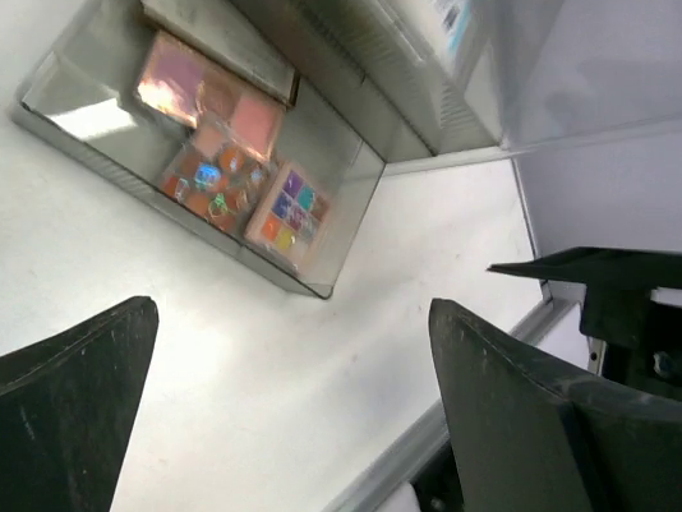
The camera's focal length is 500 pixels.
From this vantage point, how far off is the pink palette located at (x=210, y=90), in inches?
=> 13.5 in
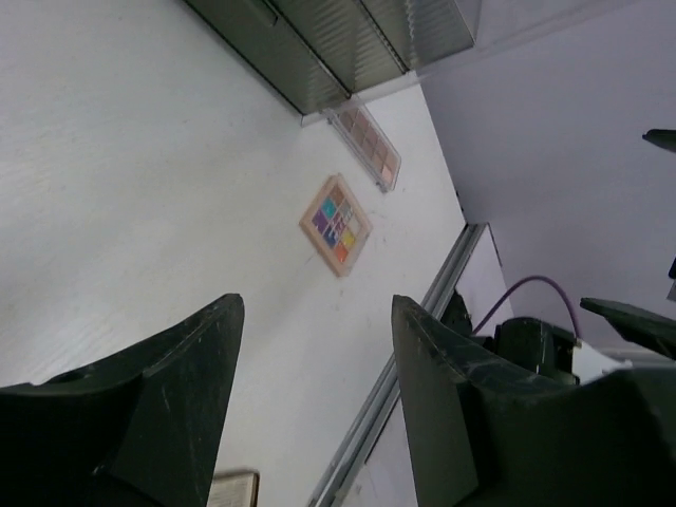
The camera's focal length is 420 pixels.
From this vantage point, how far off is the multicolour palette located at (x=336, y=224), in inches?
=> 15.5 in
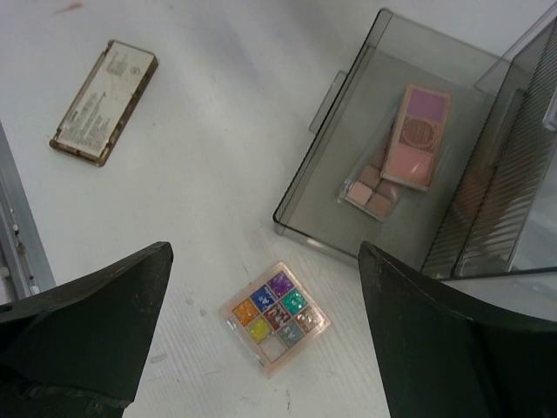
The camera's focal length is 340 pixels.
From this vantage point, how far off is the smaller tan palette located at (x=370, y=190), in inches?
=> 12.7 in
